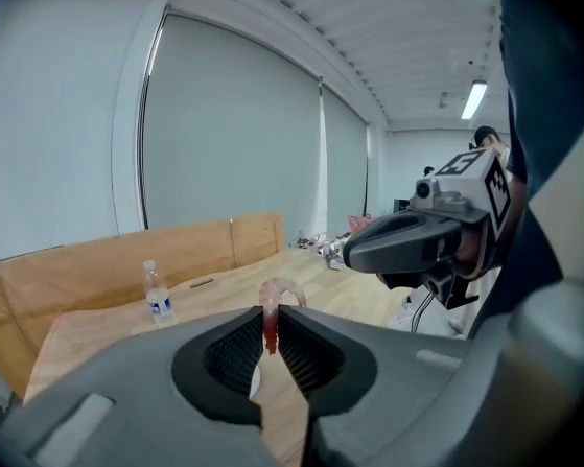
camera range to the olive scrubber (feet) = not in frame
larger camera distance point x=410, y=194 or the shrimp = point x=410, y=194
